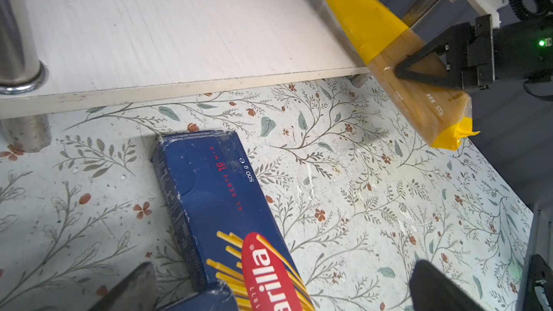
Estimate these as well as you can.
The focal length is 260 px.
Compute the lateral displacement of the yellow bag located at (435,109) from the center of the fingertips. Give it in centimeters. right: 18.6 cm
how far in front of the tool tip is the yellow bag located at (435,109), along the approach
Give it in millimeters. 224 mm
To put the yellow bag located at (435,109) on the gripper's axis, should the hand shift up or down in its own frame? down
